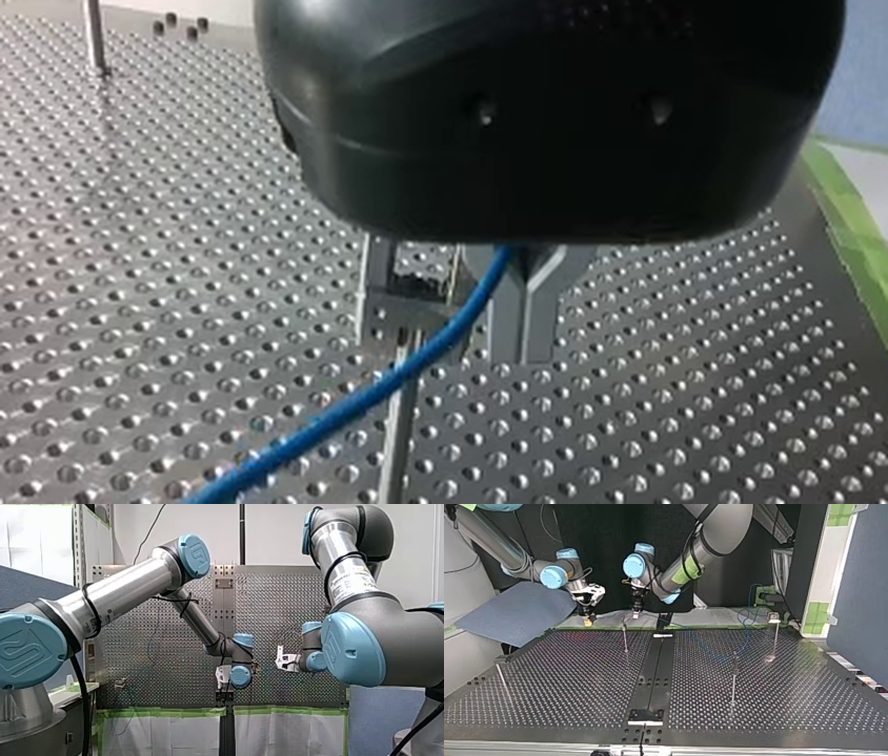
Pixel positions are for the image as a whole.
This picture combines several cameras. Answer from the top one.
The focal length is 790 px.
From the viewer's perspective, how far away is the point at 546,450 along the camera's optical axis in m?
0.337

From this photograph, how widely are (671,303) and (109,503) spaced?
309 millimetres

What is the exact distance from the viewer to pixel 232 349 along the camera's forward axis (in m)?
0.368

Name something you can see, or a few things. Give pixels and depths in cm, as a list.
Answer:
- clip (412, 304): 20.8 cm

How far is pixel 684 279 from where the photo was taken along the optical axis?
0.478 metres

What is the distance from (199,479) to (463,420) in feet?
0.372

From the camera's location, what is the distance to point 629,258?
0.489 metres

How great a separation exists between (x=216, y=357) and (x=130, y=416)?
0.049 metres

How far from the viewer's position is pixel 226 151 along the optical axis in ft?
1.772

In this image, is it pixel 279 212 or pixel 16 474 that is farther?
pixel 279 212

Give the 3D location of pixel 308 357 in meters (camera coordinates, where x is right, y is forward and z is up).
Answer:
(-0.065, 0.374, -0.050)

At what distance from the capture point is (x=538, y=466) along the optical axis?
1.089 ft

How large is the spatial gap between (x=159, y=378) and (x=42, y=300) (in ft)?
0.280

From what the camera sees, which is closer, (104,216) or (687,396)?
(687,396)

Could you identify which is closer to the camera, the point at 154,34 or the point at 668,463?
the point at 668,463

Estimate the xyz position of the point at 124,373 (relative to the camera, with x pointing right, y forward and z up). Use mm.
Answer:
(-139, 345, -53)

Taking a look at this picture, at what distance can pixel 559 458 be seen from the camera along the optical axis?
335 millimetres

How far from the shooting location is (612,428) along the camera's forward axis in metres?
0.356
